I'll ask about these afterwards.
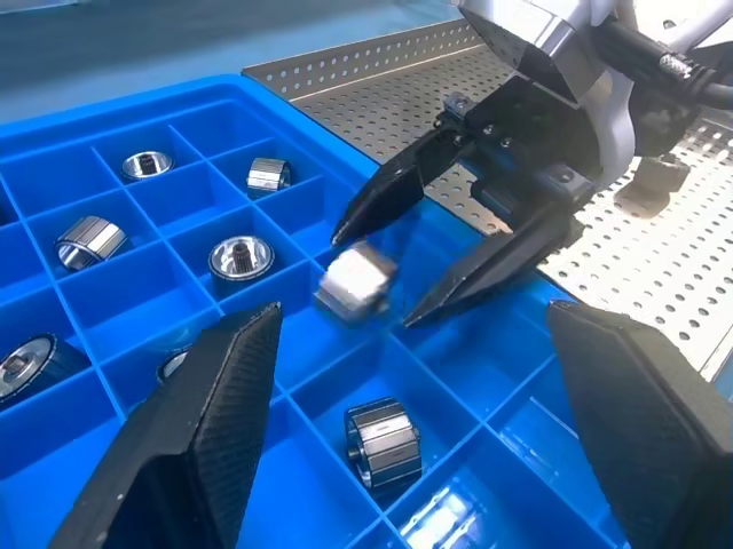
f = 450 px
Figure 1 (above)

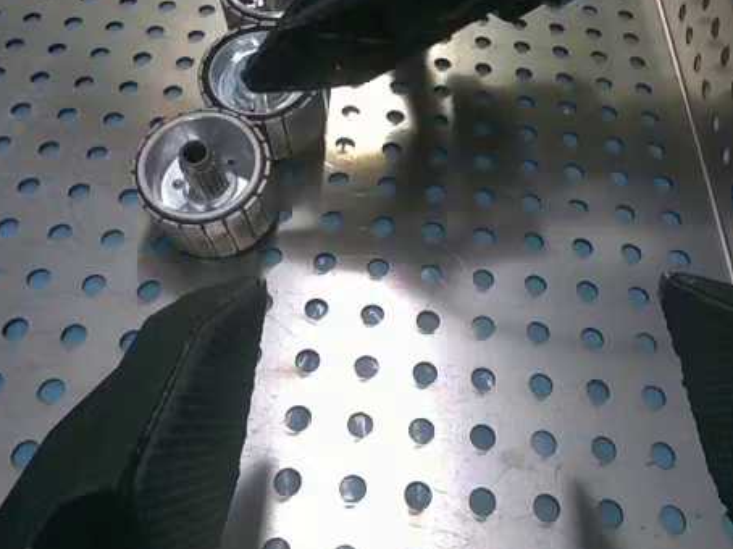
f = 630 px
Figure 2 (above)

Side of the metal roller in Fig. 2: left.
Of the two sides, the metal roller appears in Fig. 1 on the left.
